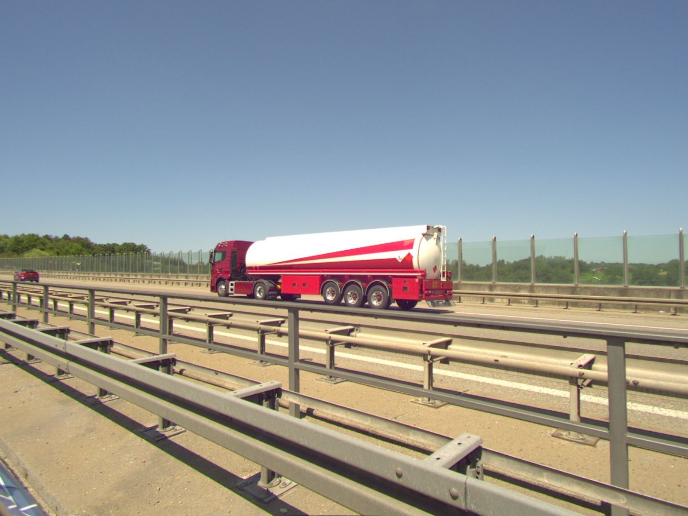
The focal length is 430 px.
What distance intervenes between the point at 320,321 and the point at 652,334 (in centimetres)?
922

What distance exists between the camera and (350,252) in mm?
18985

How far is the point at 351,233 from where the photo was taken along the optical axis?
64.0 feet

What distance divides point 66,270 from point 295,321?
70.5m

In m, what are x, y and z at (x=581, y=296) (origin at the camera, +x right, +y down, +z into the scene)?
(11.24, 1.76, 20.62)

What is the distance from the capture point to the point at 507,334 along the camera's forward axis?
37.0 feet

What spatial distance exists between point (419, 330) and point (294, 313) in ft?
20.2

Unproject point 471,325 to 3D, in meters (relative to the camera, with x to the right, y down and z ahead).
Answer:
(3.95, 2.03, 13.44)

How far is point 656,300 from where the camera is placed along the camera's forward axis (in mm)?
17871

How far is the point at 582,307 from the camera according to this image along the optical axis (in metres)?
20.6

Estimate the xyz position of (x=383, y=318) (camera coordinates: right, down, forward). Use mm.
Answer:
(1394, 2088, 15232)

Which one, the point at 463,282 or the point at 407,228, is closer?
the point at 463,282

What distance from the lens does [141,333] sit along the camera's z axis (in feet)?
30.1

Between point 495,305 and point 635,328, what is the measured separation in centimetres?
459

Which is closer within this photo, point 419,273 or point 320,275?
point 419,273

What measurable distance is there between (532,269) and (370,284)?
30.4 feet

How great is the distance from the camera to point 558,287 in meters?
21.3

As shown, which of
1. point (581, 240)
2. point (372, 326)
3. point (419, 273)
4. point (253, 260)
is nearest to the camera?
point (372, 326)

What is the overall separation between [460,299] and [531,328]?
309cm

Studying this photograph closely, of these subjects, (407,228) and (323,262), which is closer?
(407,228)

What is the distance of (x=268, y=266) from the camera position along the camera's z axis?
24202mm

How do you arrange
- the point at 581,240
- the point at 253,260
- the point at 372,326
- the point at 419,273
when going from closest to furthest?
the point at 372,326 < the point at 419,273 < the point at 581,240 < the point at 253,260

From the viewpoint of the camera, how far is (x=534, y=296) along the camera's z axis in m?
20.9
